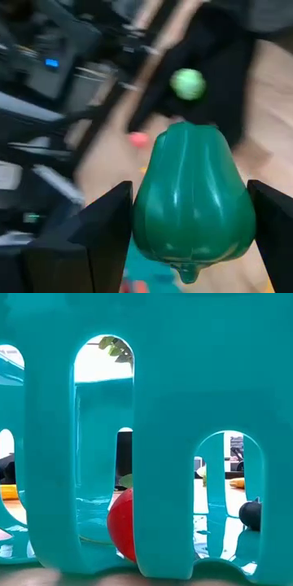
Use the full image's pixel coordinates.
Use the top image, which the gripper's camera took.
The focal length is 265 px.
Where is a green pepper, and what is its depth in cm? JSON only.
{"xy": [193, 195], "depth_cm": 8.7}
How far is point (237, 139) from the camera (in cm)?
38.3
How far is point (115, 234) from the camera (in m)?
0.080
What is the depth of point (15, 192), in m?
1.797
